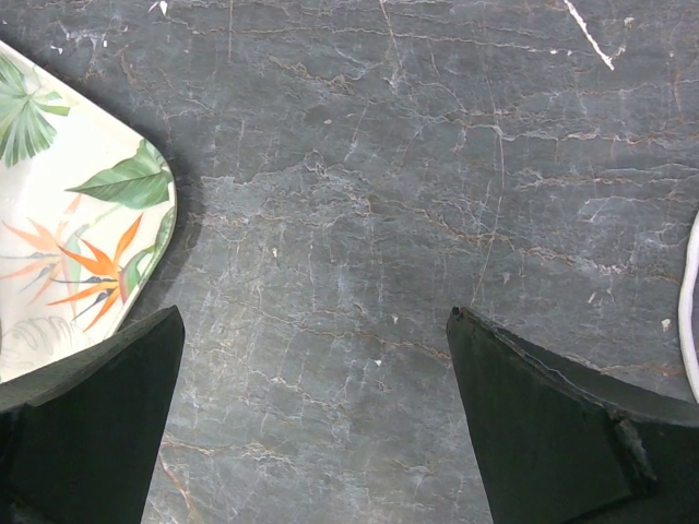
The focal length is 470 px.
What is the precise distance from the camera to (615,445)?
69 millimetres

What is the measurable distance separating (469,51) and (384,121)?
53mm

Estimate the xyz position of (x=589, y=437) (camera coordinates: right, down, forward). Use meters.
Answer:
(0.037, 0.027, 0.075)

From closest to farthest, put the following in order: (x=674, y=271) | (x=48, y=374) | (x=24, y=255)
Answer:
(x=48, y=374) < (x=674, y=271) < (x=24, y=255)

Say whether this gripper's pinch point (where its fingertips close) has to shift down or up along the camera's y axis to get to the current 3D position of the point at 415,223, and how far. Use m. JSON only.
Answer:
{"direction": "up", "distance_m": 0.037}

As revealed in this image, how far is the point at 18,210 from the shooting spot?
0.273 m

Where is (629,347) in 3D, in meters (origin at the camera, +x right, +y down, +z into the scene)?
(0.130, 0.040, 0.227)

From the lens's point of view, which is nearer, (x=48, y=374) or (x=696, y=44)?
(x=48, y=374)

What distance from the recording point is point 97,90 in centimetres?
27.2

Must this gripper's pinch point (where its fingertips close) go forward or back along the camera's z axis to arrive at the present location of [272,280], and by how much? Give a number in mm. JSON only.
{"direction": "forward", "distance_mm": 105}

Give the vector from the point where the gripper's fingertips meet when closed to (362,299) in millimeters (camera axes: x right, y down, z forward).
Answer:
(18, 2, 97)

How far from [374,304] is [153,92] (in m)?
0.176

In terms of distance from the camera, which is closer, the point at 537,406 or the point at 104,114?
the point at 537,406

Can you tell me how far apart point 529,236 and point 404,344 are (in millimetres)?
81

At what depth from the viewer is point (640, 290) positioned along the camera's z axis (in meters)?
0.226

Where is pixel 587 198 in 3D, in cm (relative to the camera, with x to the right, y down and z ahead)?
(11.2, -3.0, 23.1)

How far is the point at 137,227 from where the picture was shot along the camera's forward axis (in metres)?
0.262

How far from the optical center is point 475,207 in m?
0.238

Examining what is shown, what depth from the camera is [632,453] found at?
6.5 cm

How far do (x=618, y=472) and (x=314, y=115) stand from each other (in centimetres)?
22.0

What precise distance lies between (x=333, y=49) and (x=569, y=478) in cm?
23.1

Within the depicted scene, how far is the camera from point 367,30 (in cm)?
24.8

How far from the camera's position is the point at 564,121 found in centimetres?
23.3

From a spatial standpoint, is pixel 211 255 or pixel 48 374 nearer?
pixel 48 374

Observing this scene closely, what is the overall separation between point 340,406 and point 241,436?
58mm

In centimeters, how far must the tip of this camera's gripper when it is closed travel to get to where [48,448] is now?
8.6

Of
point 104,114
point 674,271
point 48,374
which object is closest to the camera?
point 48,374
